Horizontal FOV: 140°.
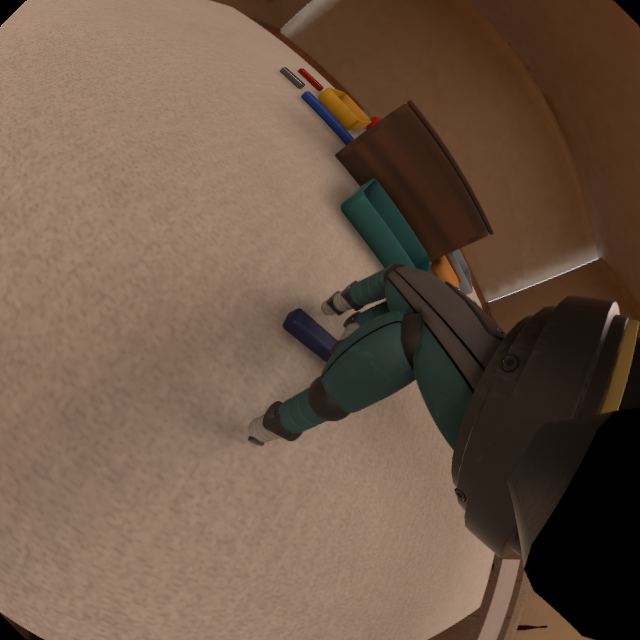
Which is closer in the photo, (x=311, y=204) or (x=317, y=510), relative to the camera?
(x=317, y=510)

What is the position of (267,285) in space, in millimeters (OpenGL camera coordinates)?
(-35, 23, -170)

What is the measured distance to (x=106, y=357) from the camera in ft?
0.292

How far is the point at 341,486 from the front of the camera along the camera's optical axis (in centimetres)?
15.8

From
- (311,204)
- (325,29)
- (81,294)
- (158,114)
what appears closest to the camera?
(81,294)

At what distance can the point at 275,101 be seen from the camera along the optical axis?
10.61 inches

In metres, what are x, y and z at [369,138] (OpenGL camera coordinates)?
(0.067, 0.245, -0.291)

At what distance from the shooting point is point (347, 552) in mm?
138

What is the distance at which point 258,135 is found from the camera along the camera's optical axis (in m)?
0.216

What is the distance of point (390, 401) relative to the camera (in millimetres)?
229

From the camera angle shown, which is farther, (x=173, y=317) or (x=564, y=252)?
(x=564, y=252)

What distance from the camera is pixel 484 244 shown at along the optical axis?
576.0cm

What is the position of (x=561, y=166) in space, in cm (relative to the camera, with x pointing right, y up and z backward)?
(567.6, 360.8, -347.6)

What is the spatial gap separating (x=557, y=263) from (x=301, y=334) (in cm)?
828.4

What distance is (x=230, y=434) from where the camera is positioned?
0.121m

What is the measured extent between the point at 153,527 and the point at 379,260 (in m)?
0.311

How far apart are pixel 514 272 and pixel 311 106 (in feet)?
25.505

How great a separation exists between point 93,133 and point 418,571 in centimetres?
49.3

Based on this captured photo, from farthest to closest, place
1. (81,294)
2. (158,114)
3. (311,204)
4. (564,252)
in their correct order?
1. (564,252)
2. (311,204)
3. (158,114)
4. (81,294)

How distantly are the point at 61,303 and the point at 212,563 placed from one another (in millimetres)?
145

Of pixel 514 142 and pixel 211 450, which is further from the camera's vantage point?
pixel 514 142

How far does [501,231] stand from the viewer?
5.320m

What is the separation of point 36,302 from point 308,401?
0.432 ft
